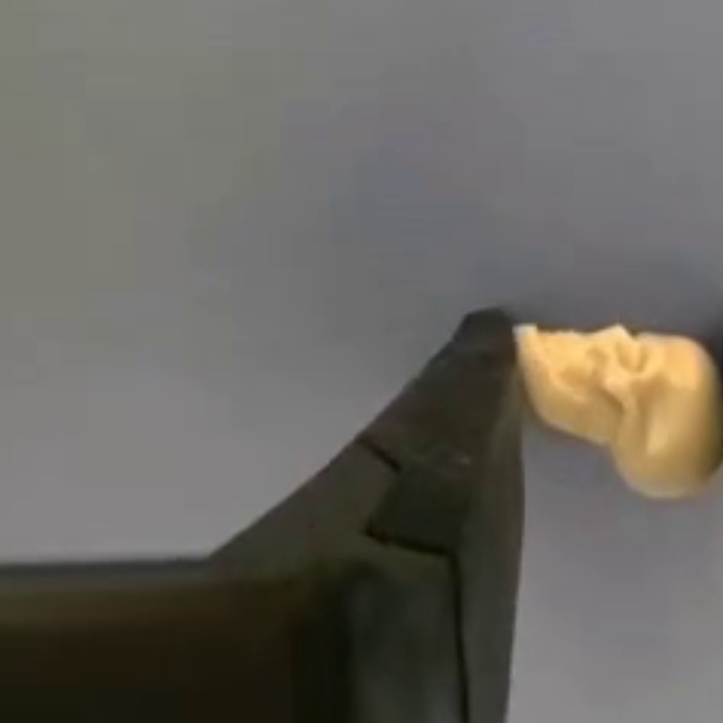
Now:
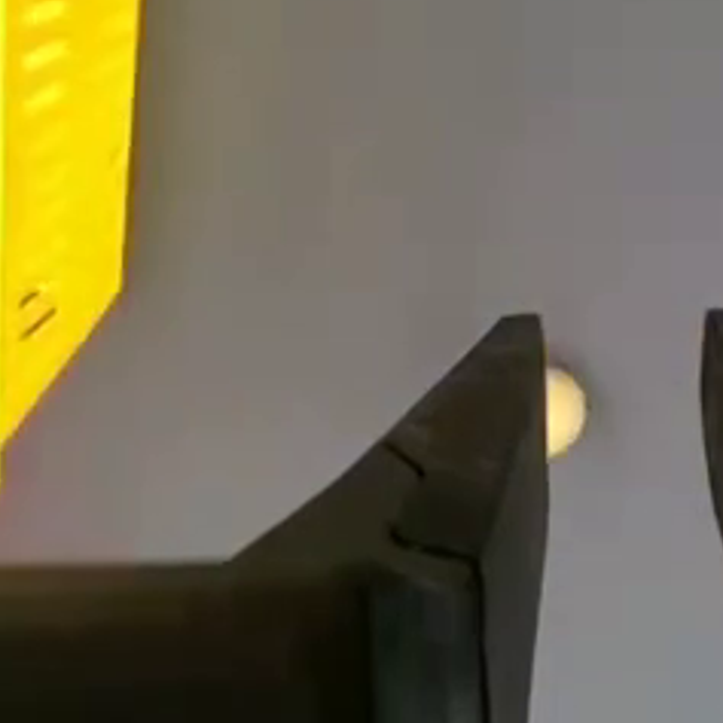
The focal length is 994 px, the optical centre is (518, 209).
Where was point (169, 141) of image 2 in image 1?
out of view
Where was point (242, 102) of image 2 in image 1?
out of view
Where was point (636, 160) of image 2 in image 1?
[181, 264]
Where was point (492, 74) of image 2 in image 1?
out of view
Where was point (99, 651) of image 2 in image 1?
on the gripper
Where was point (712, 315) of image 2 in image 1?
on the gripper
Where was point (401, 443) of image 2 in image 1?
on the gripper
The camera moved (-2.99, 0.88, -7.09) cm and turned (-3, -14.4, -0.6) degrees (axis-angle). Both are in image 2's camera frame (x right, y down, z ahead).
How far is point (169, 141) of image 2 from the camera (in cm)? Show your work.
Same point in image 1: out of view, so can't triangulate
Estimated depth ≈ 19.9 cm
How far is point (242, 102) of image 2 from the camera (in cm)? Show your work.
Same point in image 1: out of view, so can't triangulate
Estimated depth ≈ 19.3 cm
